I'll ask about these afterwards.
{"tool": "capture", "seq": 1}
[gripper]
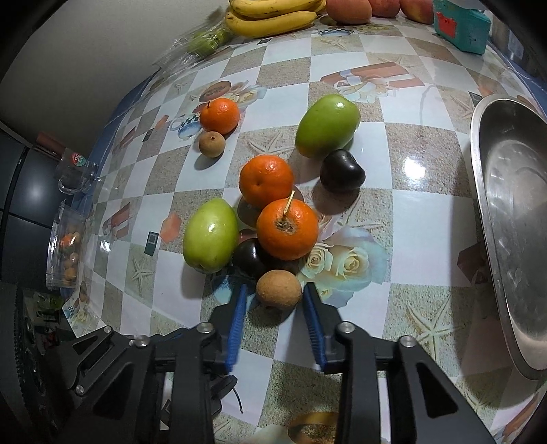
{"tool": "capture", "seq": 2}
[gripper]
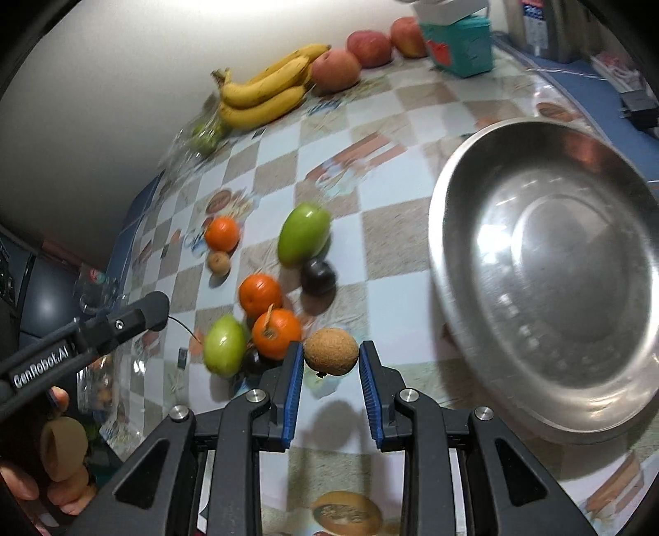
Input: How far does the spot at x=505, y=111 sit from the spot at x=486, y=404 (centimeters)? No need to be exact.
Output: ~27 centimeters
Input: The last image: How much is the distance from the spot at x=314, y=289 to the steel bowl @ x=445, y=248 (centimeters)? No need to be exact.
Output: ~9 centimeters
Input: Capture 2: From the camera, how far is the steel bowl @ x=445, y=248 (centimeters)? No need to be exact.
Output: ~13 centimeters
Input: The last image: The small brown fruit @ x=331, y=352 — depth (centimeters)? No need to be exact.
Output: ~11 centimeters
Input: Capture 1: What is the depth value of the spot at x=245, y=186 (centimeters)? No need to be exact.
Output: ~13 centimeters
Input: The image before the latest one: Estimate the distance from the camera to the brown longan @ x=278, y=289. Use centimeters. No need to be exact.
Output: ~11 centimeters
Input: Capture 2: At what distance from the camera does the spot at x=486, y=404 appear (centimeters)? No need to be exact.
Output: ~12 centimeters
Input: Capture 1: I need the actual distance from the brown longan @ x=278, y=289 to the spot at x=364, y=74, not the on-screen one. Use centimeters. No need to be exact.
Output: ~21 centimeters
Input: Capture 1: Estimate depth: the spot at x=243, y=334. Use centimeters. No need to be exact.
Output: ~14 centimeters
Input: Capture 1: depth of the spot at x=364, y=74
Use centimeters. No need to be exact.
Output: ~15 centimeters
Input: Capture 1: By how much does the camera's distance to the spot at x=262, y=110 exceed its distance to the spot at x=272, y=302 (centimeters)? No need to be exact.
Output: ~7 centimeters
